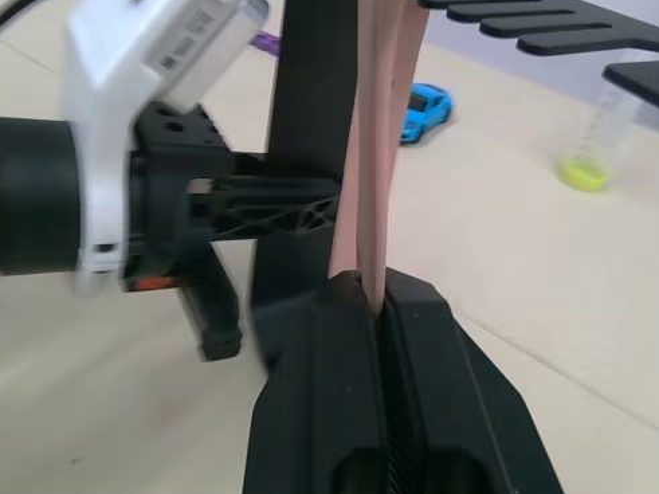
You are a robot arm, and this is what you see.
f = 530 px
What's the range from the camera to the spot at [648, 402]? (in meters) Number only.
0.275
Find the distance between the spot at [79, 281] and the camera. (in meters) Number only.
0.158
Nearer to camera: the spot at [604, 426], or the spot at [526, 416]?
spot at [526, 416]
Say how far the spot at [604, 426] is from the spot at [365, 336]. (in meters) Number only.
0.239
